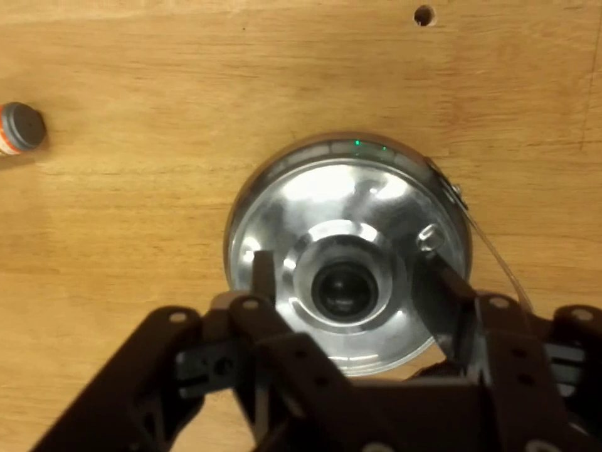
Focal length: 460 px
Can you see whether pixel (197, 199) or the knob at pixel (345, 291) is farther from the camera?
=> Pixel (197, 199)
